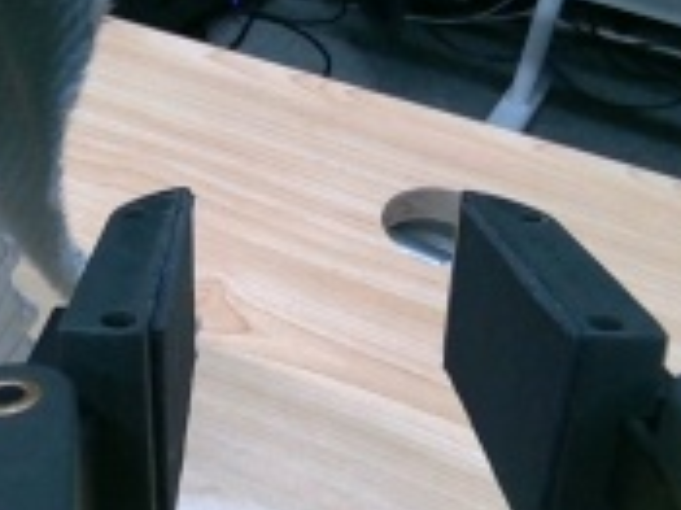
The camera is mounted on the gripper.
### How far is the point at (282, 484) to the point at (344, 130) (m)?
About 0.192 meters

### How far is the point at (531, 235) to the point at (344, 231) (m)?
About 0.242 meters

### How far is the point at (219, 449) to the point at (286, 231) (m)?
About 0.106 meters

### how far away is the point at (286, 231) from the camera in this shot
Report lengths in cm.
About 33.2 centimeters

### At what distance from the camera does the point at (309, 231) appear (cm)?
About 33.4 centimeters

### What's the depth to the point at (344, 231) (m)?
About 0.336 meters

